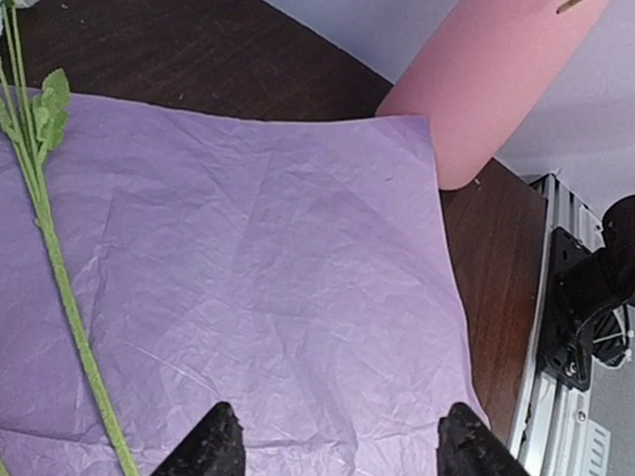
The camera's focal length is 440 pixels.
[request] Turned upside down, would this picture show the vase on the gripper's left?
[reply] yes
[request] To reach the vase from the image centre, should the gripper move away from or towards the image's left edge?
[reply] away from
